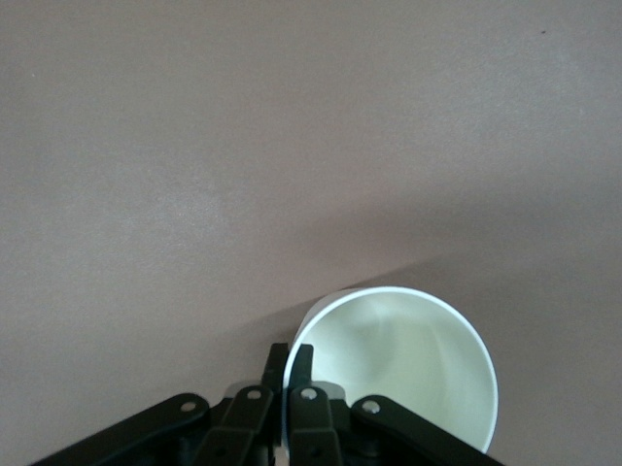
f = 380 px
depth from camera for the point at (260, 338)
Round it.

21 cm

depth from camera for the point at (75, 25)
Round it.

20 cm

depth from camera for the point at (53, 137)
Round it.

21 cm

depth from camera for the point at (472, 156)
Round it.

21 cm

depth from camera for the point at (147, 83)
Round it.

21 cm

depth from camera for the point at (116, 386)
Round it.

21 cm

